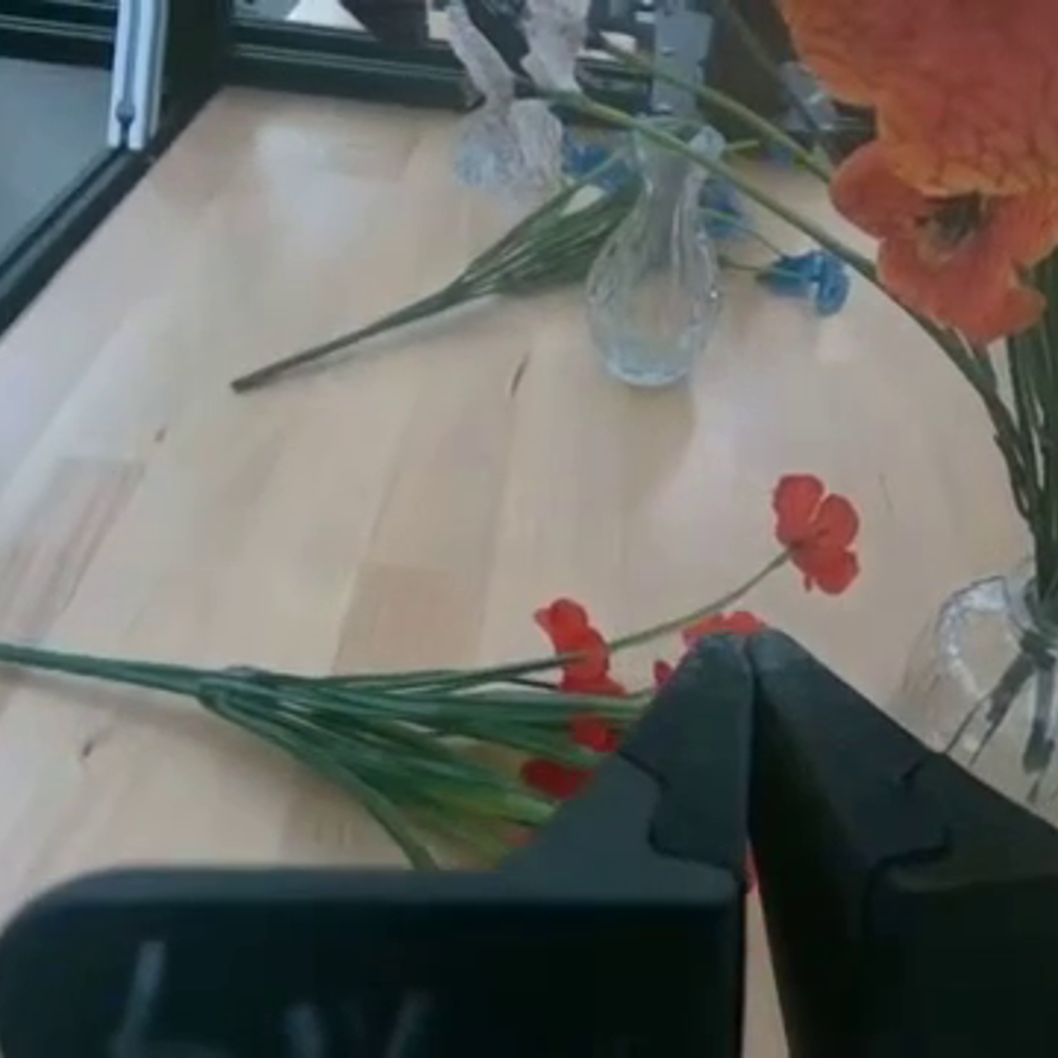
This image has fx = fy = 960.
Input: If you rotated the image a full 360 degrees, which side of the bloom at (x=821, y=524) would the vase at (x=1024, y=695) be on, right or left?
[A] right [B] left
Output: [A] right
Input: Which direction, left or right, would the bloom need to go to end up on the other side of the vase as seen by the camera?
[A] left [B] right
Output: [B] right
